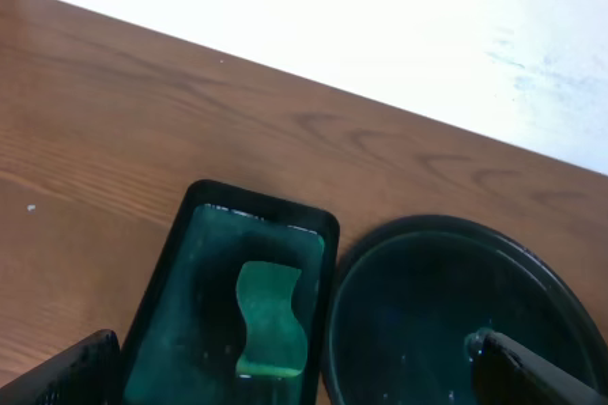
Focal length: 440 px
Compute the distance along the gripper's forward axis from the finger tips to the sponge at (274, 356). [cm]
Looks like 24.8 centimetres.
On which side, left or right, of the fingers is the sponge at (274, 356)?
I'm going with left.
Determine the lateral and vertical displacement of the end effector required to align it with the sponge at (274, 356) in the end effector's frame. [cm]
It's 2.6 centimetres to the left and 25.6 centimetres down in the gripper's frame.
